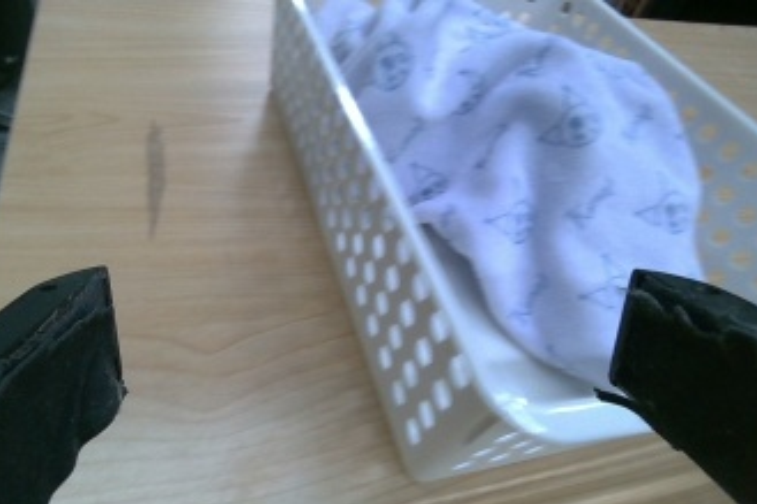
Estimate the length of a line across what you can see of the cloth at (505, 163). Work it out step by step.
Physical size ≈ 13.7 cm
Edge pixels: (426, 225), (636, 64)
Size in pixels = √((636 - 426)² + (225 - 64)²) = 265 px
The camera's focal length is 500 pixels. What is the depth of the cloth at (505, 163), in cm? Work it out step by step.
Depth = focal length × physical size / size in pixels = 500 × 13.7 / 265 = 25.8 cm
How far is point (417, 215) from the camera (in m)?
0.257
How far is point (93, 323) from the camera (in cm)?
8.0
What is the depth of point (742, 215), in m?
0.244
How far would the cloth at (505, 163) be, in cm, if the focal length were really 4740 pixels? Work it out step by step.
Depth = focal length × physical size / size in pixels = 4740 × 13.7 / 265 = 245.0 cm
